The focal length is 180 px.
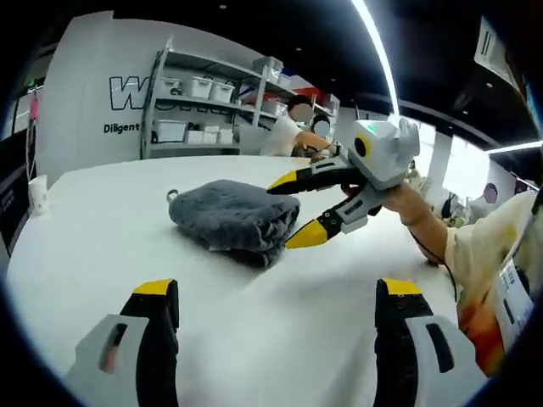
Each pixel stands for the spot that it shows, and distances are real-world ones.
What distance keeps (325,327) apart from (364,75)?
4.620 metres

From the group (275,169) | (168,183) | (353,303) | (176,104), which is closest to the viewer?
(353,303)

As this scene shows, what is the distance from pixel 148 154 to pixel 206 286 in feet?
6.500

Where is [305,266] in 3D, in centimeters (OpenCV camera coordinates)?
(4.5, 9.5, 25.4)

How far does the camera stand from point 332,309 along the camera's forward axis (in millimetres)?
182

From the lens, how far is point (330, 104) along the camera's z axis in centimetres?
458.0

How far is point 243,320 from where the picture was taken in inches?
6.08

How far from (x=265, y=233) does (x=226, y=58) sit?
320.2 cm

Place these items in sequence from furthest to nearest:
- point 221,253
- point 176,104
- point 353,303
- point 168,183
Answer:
point 176,104 > point 168,183 > point 221,253 > point 353,303

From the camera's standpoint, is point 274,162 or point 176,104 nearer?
point 274,162

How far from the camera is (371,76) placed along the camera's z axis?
2922mm

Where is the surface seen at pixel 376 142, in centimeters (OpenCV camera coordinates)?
(10.4, -6.2, 15.6)

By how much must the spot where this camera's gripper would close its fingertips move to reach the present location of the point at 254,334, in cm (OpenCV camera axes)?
(-1.7, 7.7, 1.6)

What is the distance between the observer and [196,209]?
25.0 centimetres

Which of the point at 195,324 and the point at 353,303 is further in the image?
the point at 353,303

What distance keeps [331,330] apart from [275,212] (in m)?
0.170

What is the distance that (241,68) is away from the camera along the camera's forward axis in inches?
75.53

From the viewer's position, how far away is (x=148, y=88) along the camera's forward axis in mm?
1564

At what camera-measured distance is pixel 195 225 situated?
23.1cm

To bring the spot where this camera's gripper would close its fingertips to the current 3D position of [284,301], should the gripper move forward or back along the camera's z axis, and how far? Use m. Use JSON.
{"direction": "forward", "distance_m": 0.064}

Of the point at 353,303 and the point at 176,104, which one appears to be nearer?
the point at 353,303

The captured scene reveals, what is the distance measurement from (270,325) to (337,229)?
125 millimetres

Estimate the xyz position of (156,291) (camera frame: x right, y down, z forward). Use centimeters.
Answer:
(-6.6, 4.9, 7.5)

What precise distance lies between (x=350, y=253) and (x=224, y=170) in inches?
22.62

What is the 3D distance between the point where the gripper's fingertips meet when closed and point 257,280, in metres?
0.104

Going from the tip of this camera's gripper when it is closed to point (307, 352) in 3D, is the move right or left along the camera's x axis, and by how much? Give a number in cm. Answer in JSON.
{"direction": "right", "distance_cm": 3.4}

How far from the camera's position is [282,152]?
1560 mm
